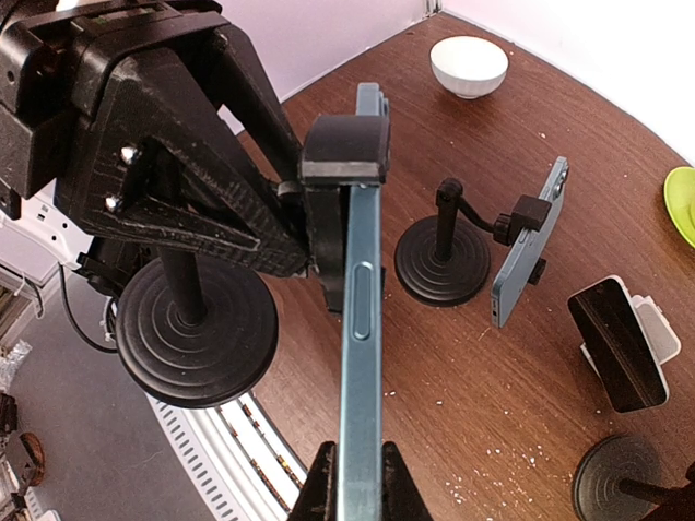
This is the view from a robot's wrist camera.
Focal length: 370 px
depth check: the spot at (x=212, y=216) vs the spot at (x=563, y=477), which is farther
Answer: The spot at (x=563, y=477)
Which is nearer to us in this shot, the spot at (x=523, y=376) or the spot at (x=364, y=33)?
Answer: The spot at (x=523, y=376)
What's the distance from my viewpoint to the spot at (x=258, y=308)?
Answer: 156 millimetres
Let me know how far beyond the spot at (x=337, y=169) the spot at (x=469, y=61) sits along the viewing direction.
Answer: 414 millimetres
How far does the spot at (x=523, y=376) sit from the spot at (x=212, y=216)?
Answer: 358 millimetres
